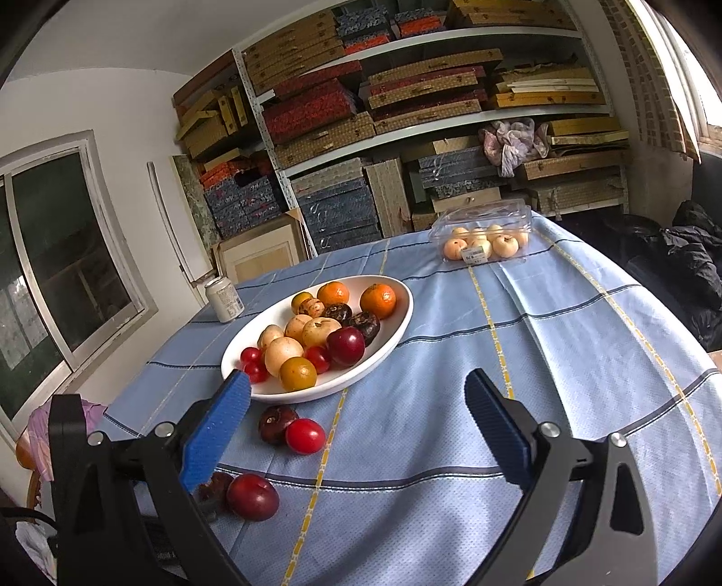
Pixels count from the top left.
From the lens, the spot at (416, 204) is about 55.8 inches away.
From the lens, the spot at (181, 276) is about 55.0 inches away.
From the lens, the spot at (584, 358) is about 7.2 inches away.
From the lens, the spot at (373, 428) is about 8.5 inches away.
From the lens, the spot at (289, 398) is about 9.1 inches away.
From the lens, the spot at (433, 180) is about 47.7 inches away.
